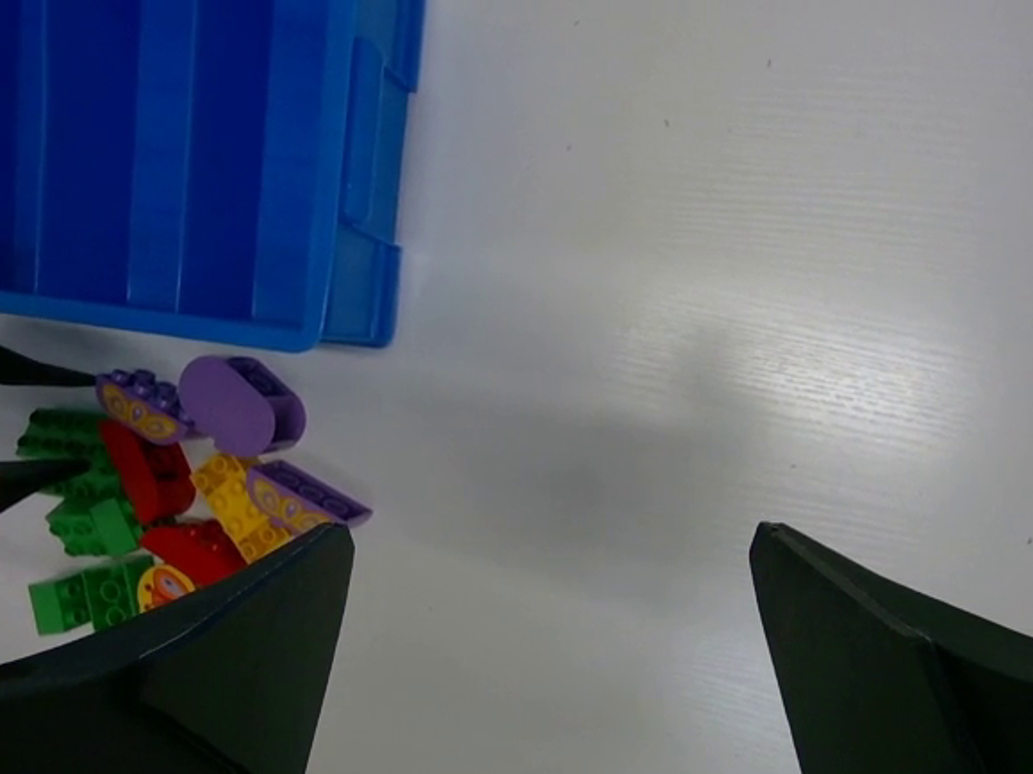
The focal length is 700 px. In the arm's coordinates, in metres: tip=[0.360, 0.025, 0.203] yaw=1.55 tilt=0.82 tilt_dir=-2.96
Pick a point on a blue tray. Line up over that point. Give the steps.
Blue tray: pixel (190, 159)
Where the gripper would land: (643, 454)
Gap right in the picture ≈ -0.210 m
Gap up in the picture ≈ 0.144 m
Picture right, in the arm's axes = (cos(yaw), sin(yaw)) = (cos(1.55), sin(1.55)) = (0.021, 1.000)
Picture up, in the arm's axes = (-sin(yaw), cos(yaw)) = (-1.000, 0.021)
Move = gap right × picture right + gap up × picture up = -0.210 × (0.021, 1.000) + 0.144 × (-1.000, 0.021) = (-0.148, -0.207) m
Target = tip + move = (0.360, 0.025) + (-0.148, -0.207) = (0.212, -0.182) m
Length of the move = √((-0.148)² + (-0.207)²) = 0.254 m
Lined up to begin with (within 0.02 m)? 0.254 ≥ 0.02, so no
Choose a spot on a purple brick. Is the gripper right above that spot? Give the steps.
Purple brick: pixel (297, 500)
Where the gripper would land: (643, 454)
Gap right in the picture ≈ -0.180 m
Gap up in the picture ≈ -0.024 m
Picture right, in the arm's axes = (cos(yaw), sin(yaw)) = (cos(1.55), sin(1.55)) = (0.021, 1.000)
Picture up, in the arm's axes = (-sin(yaw), cos(yaw)) = (-1.000, 0.021)
Move = gap right × picture right + gap up × picture up = -0.180 × (0.021, 1.000) + (-0.024) × (-1.000, 0.021) = (0.020, -0.181) m
Target = tip + move = (0.360, 0.025) + (0.020, -0.181) = (0.380, -0.156) m
Length of the move = √(0.020² + (-0.181)²) = 0.182 m
Lined up (within 0.02 m)? 0.182 ≥ 0.02, so no
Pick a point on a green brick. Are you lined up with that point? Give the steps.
Green brick: pixel (59, 601)
Where the gripper would land: (643, 454)
Gap right in the picture ≈ -0.339 m
Gap up in the picture ≈ -0.089 m
Picture right, in the arm's axes = (cos(yaw), sin(yaw)) = (cos(1.55), sin(1.55)) = (0.021, 1.000)
Picture up, in the arm's axes = (-sin(yaw), cos(yaw)) = (-1.000, 0.021)
Move = gap right × picture right + gap up × picture up = -0.339 × (0.021, 1.000) + (-0.089) × (-1.000, 0.021) = (0.082, -0.341) m
Target = tip + move = (0.360, 0.025) + (0.082, -0.341) = (0.442, -0.316) m
Length of the move = √(0.082² + (-0.341)²) = 0.351 m
Lined up (within 0.02 m)? 0.351 ≥ 0.02, so no
